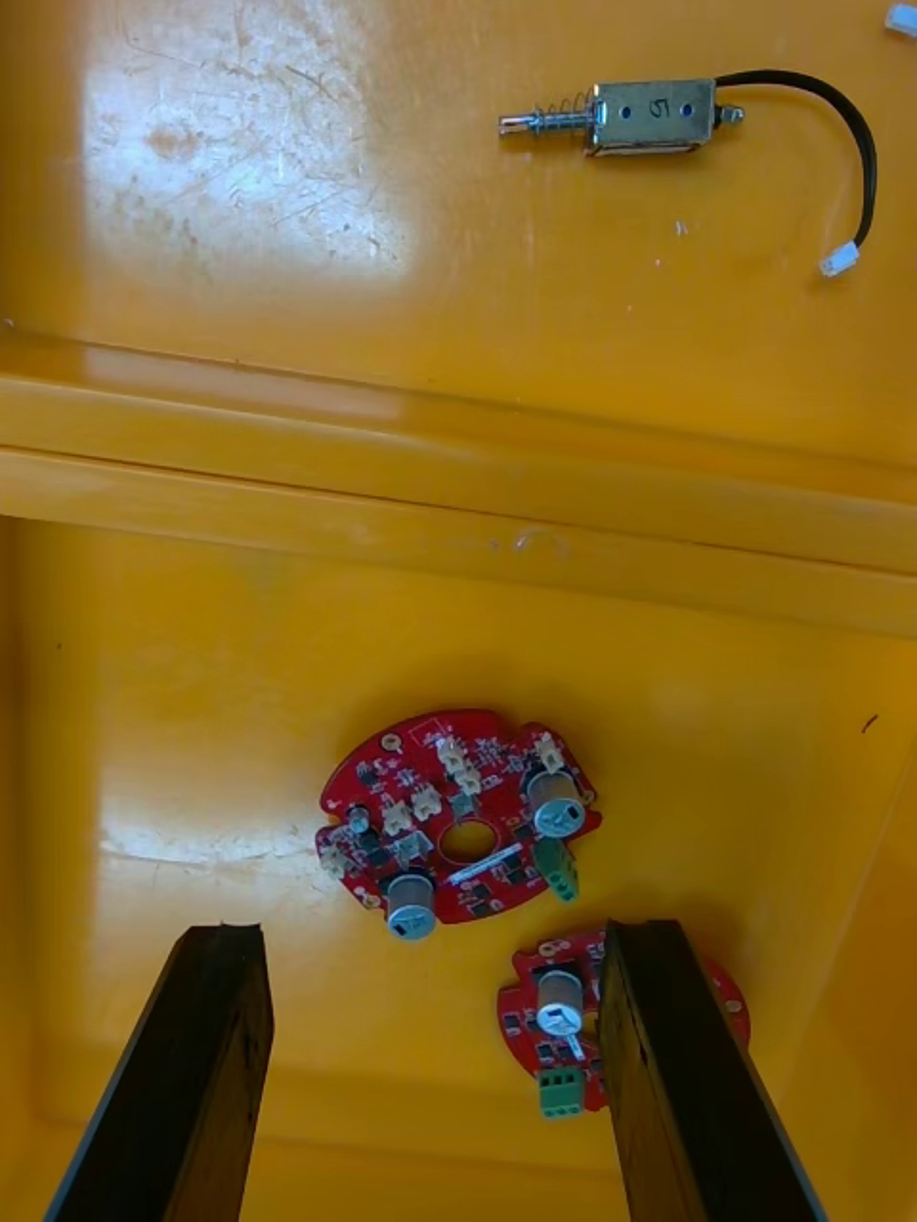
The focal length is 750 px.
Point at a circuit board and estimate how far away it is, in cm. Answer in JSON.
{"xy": [402, 795], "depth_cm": 24.3}
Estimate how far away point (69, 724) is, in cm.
25.0
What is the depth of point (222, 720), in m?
0.25
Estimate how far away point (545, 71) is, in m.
0.19
